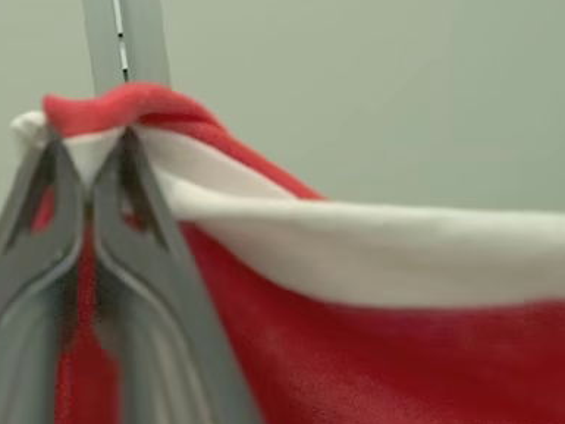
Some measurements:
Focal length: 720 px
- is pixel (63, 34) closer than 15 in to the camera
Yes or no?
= no
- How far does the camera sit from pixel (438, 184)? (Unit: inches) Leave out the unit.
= 33.5
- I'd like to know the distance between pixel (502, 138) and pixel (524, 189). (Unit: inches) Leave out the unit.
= 2.7
